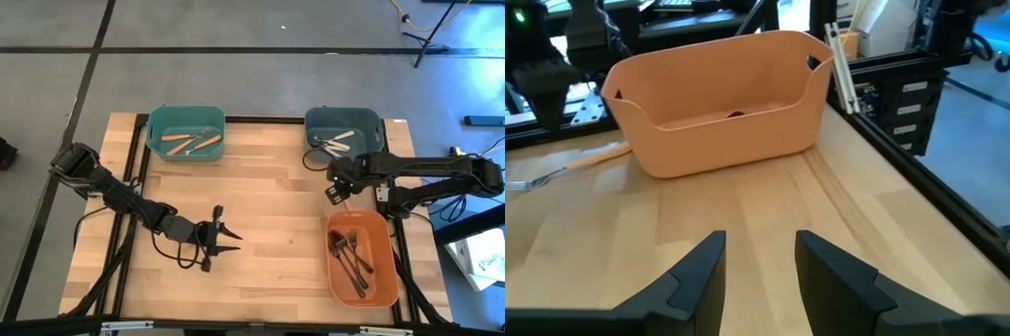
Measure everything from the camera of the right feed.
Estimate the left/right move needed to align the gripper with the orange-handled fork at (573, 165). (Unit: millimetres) 240 millimetres to the left or so.
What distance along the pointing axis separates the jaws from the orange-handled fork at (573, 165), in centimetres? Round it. Roughly 37 centimetres.
